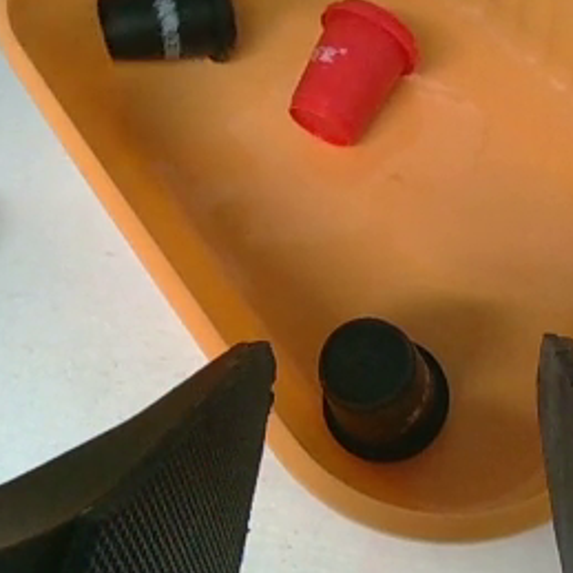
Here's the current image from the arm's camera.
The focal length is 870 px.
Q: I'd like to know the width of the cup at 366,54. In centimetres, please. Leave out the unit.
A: 3.0
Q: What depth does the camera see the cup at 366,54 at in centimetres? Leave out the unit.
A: 29.0
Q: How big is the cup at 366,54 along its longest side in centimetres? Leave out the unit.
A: 4.9
